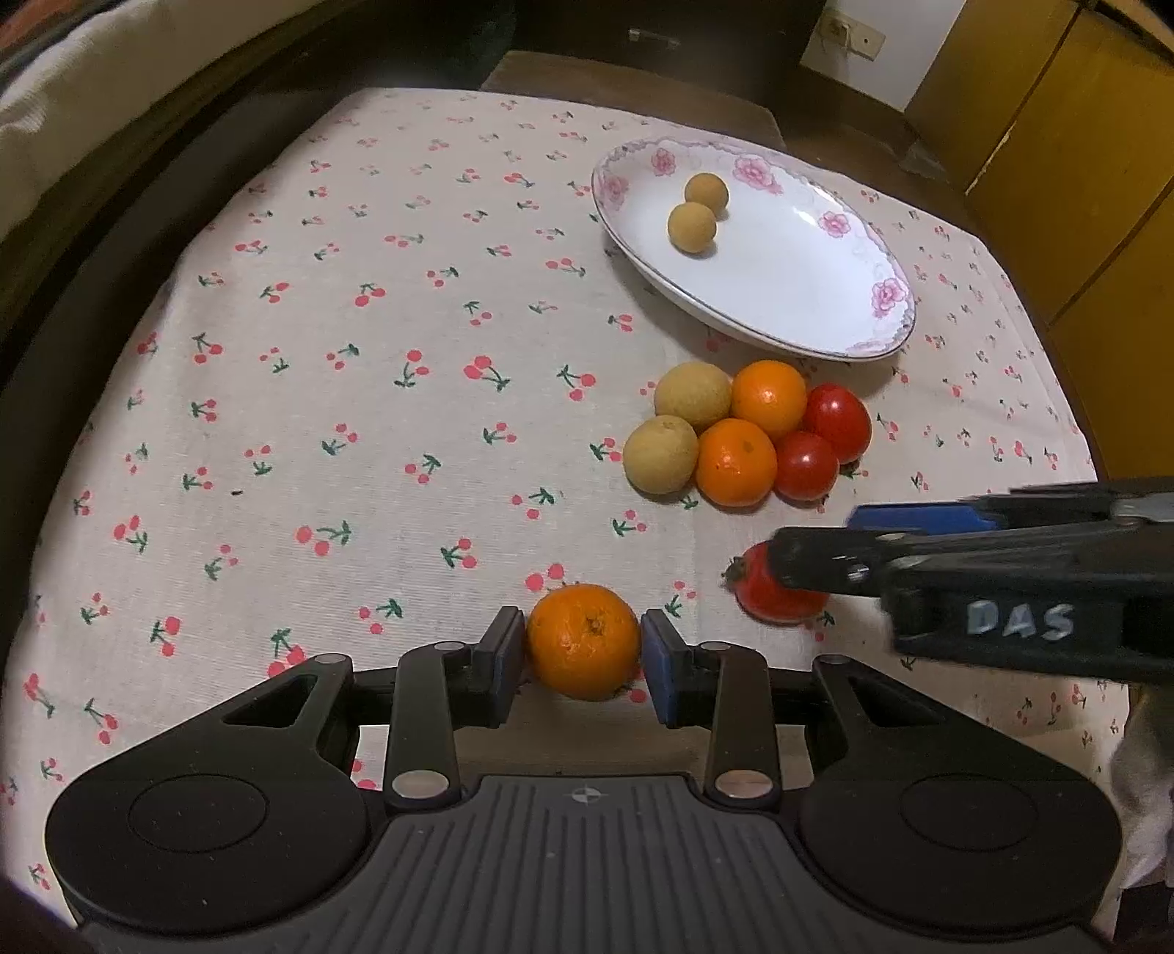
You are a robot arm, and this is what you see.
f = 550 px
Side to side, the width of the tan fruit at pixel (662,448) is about 2.7cm.
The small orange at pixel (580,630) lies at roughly 14.7cm from the camera.
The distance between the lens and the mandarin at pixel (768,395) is 21.1cm.
